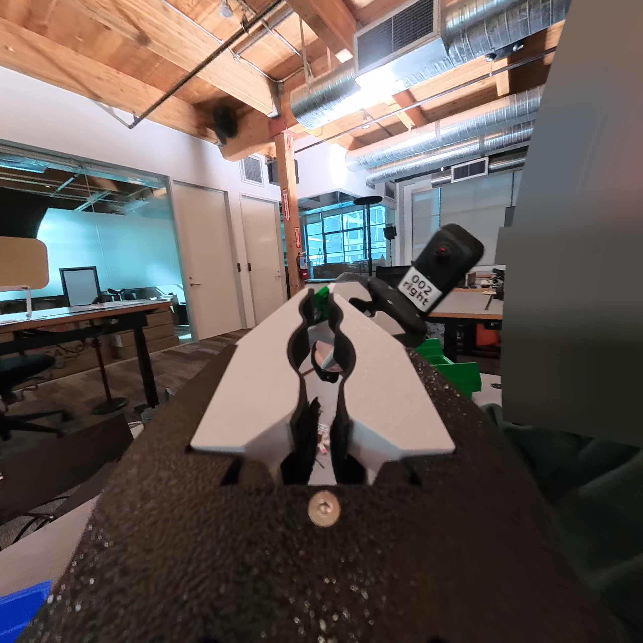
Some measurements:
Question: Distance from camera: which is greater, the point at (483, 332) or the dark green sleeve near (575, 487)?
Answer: point at (483, 332)

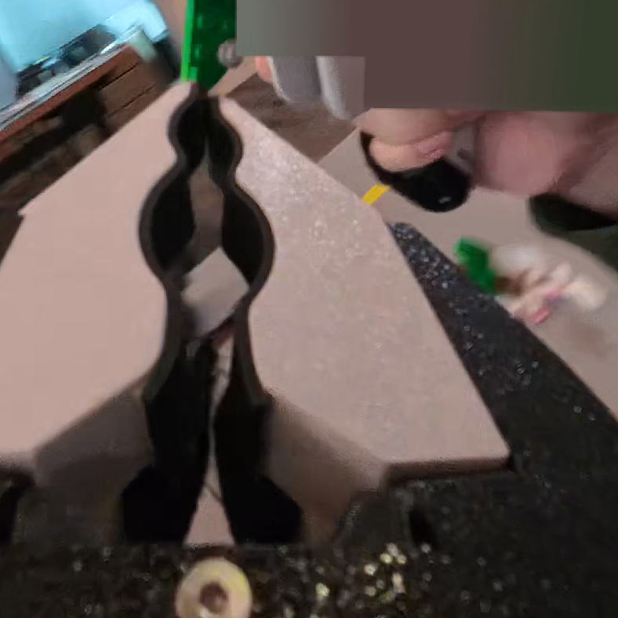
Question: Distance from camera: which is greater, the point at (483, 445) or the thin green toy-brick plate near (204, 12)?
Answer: thin green toy-brick plate near (204, 12)

